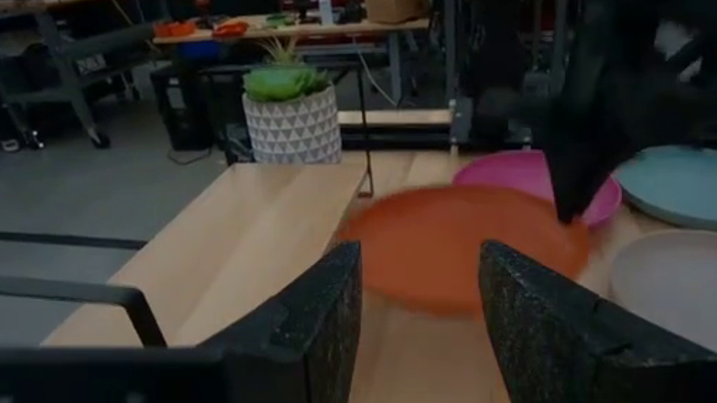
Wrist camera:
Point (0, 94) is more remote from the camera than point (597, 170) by 116 inches.
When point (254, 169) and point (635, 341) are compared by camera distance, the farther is point (254, 169).
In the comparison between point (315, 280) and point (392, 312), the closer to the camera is point (315, 280).
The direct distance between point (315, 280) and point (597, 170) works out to 13 inches.
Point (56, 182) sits 115 inches from the camera.
